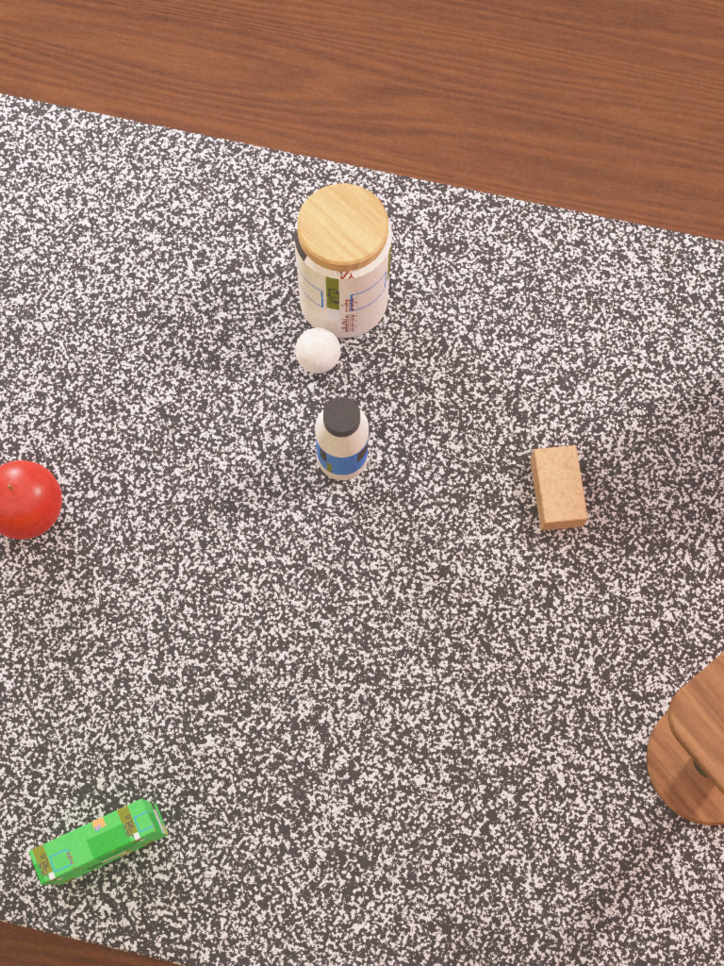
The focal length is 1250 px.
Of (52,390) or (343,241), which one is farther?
(52,390)

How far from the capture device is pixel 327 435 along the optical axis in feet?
3.32

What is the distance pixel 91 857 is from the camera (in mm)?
921

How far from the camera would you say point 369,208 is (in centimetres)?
101.1

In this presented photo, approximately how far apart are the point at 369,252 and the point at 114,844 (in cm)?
49.3

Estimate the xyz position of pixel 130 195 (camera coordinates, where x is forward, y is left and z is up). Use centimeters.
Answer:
(117.2, 21.6, 26.8)

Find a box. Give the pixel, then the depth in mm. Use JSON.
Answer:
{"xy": [98, 842], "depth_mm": 925}

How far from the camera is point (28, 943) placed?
161.2 centimetres

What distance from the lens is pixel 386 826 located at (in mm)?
1004

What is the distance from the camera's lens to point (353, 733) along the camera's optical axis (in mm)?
1026

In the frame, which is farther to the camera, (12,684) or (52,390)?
(52,390)

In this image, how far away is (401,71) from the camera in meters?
2.01

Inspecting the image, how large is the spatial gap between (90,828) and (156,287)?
1.592 ft

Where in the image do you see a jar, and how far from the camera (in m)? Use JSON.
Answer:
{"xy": [343, 259], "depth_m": 0.996}

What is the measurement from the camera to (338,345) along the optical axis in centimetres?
109.9

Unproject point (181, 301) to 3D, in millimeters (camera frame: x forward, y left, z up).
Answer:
(1140, 164, 165)

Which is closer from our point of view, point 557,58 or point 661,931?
point 661,931

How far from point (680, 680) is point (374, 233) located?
44.5 centimetres
